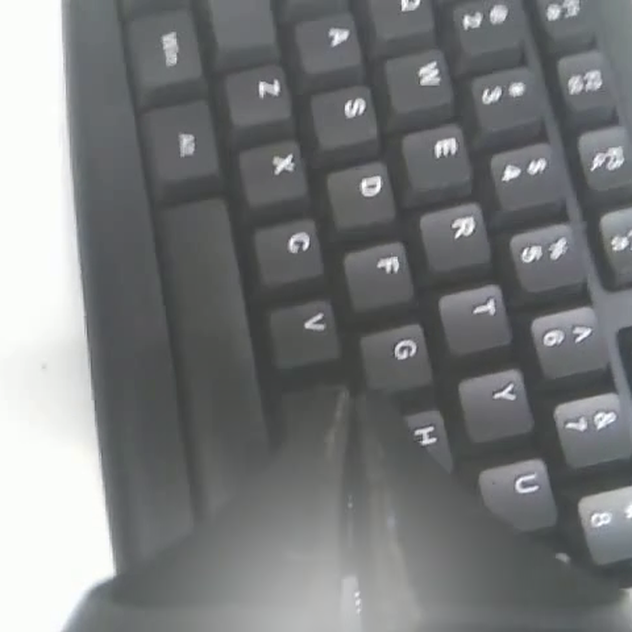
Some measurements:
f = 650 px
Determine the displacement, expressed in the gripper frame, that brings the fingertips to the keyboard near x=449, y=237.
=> 2.3cm to the right, then 3.3cm up, then 4.2cm forward
